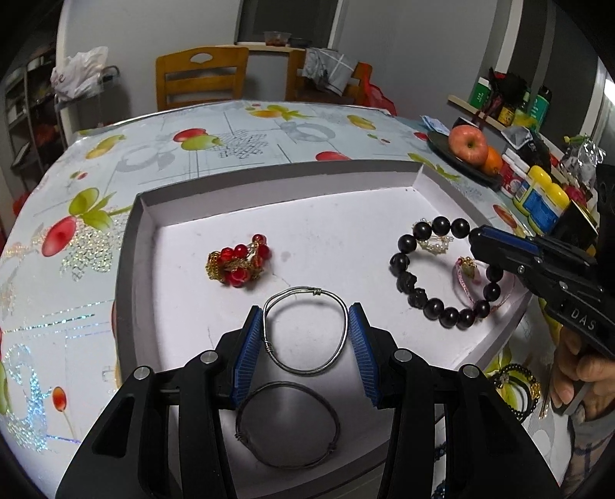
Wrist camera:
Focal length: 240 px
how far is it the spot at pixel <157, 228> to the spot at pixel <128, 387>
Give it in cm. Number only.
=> 14.0
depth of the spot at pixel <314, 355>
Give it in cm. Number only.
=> 12.3
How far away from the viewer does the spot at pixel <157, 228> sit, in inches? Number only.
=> 6.3
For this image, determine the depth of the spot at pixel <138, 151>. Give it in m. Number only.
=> 0.245
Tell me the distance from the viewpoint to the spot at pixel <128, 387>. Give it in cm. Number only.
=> 5.2
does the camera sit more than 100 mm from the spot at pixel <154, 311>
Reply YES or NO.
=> YES.
